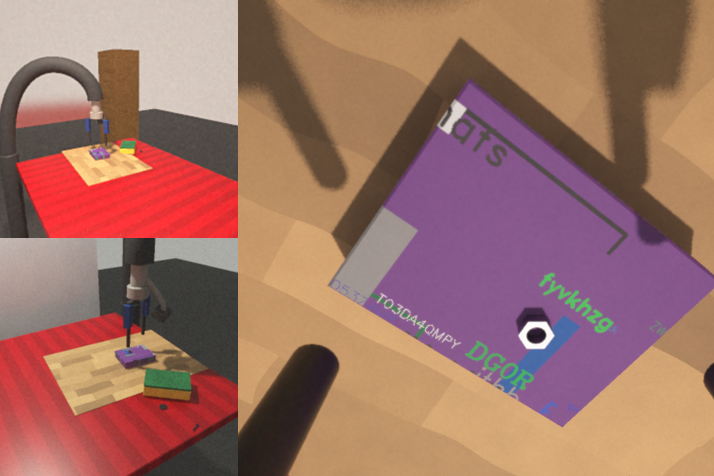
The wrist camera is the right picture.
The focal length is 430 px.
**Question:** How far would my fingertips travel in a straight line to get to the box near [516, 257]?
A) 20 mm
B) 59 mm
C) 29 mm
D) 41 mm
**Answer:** D

